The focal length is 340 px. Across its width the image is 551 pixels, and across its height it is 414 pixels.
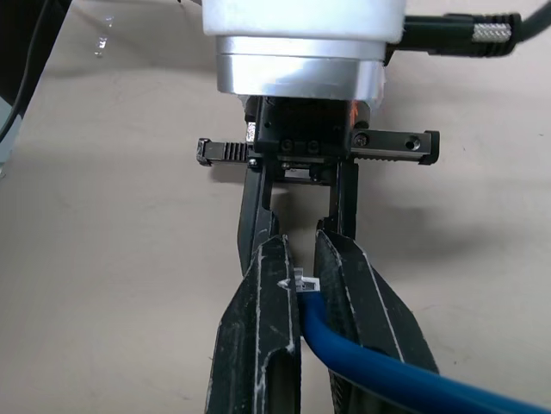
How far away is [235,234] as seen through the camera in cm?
16.3

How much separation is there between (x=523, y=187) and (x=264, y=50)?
168 millimetres

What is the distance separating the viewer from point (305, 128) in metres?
0.131

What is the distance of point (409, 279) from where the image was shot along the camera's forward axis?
0.513 feet

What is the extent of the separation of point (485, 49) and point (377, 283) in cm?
7.8

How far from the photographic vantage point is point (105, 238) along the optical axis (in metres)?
0.161

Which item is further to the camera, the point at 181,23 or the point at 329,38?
the point at 181,23

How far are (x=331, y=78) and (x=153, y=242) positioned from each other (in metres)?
0.117

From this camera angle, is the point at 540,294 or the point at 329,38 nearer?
the point at 329,38

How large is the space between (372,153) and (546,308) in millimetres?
107

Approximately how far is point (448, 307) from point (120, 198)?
16.4 centimetres

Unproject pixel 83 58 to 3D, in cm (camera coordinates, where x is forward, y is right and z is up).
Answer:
(21.2, -11.8, 9.3)

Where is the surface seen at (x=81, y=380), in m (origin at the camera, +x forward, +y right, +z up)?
(0.135, -0.076, -0.070)

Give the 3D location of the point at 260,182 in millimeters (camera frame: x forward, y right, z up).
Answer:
(144, -4, 10)

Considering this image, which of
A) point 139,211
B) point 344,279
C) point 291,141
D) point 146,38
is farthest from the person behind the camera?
point 146,38

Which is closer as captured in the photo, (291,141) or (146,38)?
(291,141)

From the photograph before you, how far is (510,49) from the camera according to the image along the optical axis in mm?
98

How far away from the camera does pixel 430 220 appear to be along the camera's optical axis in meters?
0.168

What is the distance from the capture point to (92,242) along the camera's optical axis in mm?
160

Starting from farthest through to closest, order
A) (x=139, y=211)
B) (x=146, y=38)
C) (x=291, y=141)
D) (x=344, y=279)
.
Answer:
(x=146, y=38), (x=139, y=211), (x=291, y=141), (x=344, y=279)

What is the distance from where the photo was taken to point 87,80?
203mm

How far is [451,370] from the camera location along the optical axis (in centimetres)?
14.1

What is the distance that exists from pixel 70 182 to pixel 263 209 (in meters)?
0.106
